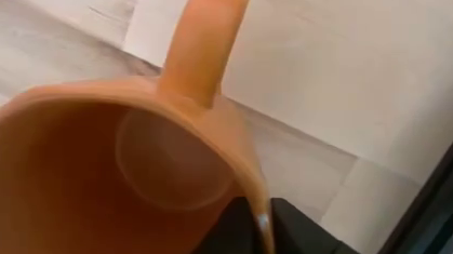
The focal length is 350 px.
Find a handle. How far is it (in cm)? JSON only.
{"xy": [210, 21], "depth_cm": 9.6}
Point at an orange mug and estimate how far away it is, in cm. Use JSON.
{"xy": [95, 176], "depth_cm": 14.1}
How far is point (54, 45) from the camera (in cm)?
16.7
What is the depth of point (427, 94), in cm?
16.4
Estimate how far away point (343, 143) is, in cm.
17.4
